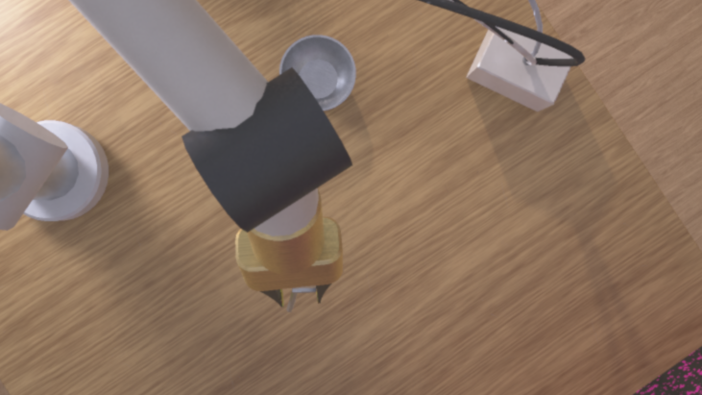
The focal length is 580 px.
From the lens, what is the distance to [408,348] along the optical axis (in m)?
0.839

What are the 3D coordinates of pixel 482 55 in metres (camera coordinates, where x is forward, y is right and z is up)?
(0.786, 0.179, 0.193)

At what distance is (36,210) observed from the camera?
0.787 m

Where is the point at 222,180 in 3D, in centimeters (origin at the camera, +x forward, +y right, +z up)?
(34.5, -7.7, 1.0)

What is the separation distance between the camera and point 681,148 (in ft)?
5.203

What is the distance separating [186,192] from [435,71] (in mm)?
401

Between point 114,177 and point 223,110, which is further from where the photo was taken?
point 114,177

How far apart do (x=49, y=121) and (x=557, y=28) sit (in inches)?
51.26

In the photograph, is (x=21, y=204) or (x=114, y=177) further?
(x=114, y=177)

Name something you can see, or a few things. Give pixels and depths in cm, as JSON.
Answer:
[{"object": "bowl", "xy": [322, 68], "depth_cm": 83.7}]

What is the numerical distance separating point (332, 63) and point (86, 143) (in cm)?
35.8

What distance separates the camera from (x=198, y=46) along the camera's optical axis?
1.129 feet

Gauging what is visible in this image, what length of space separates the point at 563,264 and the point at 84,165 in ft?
2.268

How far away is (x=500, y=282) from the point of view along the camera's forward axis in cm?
84.6

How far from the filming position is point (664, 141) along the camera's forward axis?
62.37 inches

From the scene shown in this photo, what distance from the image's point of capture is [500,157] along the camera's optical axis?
0.849 m

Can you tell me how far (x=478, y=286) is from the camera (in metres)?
0.844

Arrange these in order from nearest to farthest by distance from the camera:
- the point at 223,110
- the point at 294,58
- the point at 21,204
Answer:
the point at 223,110, the point at 21,204, the point at 294,58
